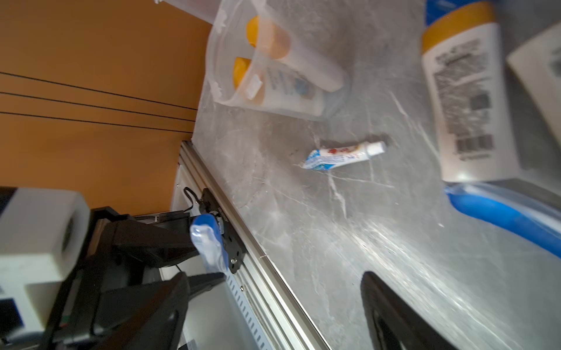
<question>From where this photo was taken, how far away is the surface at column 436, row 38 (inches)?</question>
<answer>6 in</answer>
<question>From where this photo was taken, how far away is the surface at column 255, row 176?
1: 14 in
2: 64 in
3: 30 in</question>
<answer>1</answer>
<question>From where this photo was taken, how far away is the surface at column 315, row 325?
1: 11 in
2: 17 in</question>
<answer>1</answer>
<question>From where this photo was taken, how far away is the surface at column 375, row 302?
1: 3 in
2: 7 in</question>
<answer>1</answer>
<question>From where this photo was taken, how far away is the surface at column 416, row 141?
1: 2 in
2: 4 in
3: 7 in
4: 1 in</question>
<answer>3</answer>
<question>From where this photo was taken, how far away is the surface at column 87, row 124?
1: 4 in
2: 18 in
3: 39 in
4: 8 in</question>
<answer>2</answer>
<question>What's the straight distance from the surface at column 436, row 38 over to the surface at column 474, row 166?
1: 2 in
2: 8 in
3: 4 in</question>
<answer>3</answer>
